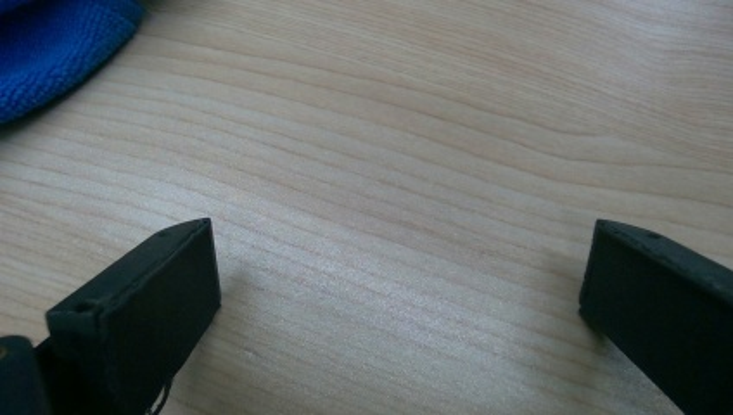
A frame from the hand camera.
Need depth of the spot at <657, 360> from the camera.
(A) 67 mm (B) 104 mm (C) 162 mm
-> (A)
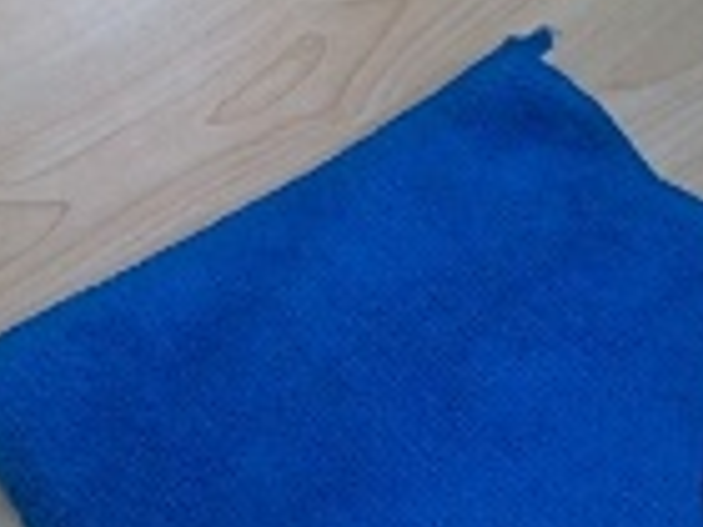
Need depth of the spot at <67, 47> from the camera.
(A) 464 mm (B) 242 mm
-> (B)
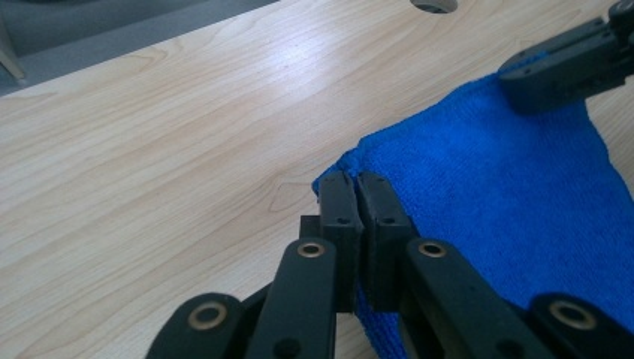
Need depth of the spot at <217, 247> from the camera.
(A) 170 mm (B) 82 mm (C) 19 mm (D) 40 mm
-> (A)
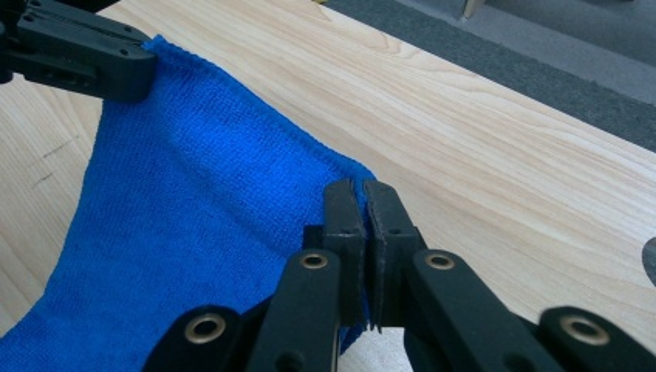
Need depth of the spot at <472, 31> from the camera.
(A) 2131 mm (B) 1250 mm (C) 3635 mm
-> (B)
